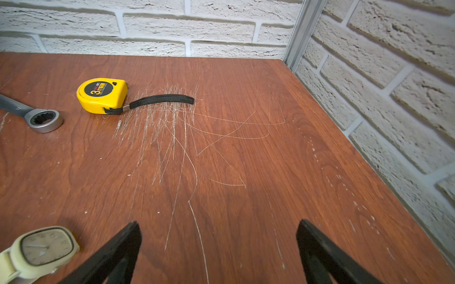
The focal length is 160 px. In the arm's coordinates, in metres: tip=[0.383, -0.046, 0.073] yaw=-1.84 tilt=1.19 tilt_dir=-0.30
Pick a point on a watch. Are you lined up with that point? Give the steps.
Watch: pixel (45, 249)
Where the gripper would land if it went straight down: (214, 250)
Offset right in the picture: about -0.122 m
Offset up in the picture: about -0.006 m
Picture right, in the arm's axes = (cos(yaw), sin(yaw)) = (cos(-1.84), sin(-1.84)) = (-0.266, -0.964)
Picture up, in the arm's axes = (-sin(yaw), cos(yaw)) = (0.964, -0.266)
Move = offset right * picture right + offset up * picture up = -0.122 * (-0.266, -0.964) + (-0.006) * (0.964, -0.266) = (0.027, 0.119) m
Target = tip + move = (0.383, -0.046) + (0.027, 0.119) = (0.410, 0.073) m
Length of the move = sqrt(0.027^2 + 0.119^2) = 0.122 m
Lined up (within 0.02 m)? 0.122 >= 0.02, so no
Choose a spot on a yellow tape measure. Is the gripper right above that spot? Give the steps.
Yellow tape measure: pixel (102, 93)
Where the gripper would land if it went straight down: (214, 250)
Offset right in the picture: about -0.159 m
Offset up in the picture: about 0.157 m
Picture right, in the arm's axes = (cos(yaw), sin(yaw)) = (cos(-1.84), sin(-1.84)) = (-0.266, -0.964)
Picture up, in the arm's axes = (-sin(yaw), cos(yaw)) = (0.964, -0.266)
Move = offset right * picture right + offset up * picture up = -0.159 * (-0.266, -0.964) + 0.157 * (0.964, -0.266) = (0.194, 0.112) m
Target = tip + move = (0.383, -0.046) + (0.194, 0.112) = (0.577, 0.066) m
Length of the move = sqrt(0.194^2 + 0.112^2) = 0.224 m
Lined up (within 0.02 m)? 0.224 >= 0.02, so no
